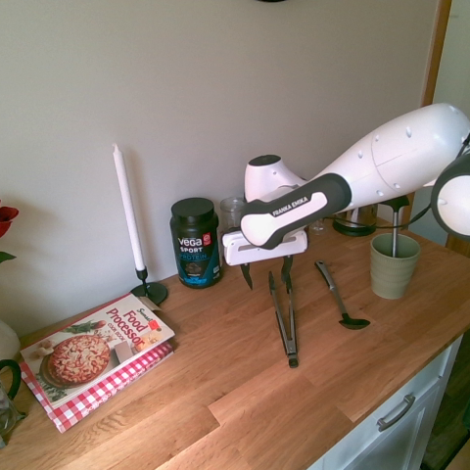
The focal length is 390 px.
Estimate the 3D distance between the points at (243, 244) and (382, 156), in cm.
43.3
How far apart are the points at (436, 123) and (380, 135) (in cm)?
8.0
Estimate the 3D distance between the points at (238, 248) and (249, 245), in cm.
2.6
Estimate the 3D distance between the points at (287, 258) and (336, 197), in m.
0.39
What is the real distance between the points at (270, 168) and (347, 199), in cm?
23.2
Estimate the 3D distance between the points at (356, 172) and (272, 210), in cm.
16.5
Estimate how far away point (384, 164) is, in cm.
54.2
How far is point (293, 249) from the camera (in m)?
0.94
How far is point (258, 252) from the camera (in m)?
0.92
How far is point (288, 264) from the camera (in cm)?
97.8
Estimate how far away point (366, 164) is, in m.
0.57
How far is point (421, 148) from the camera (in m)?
0.50
